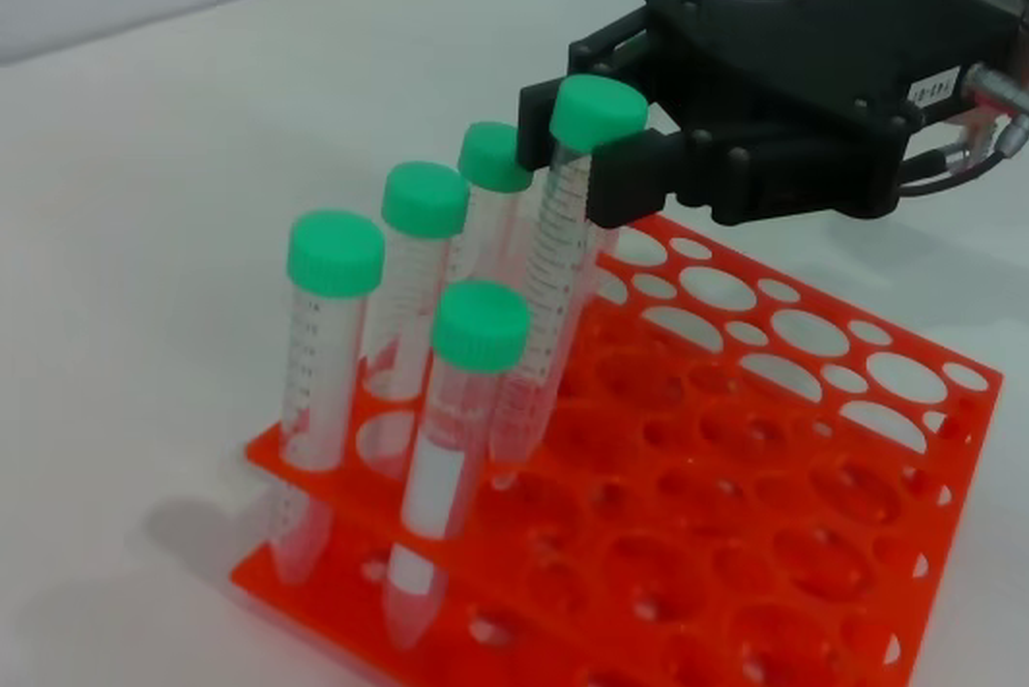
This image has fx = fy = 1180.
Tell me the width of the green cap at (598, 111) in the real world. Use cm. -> 2.1 centimetres
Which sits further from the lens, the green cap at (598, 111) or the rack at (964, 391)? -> The rack
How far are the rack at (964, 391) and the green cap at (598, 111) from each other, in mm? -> 192 millimetres
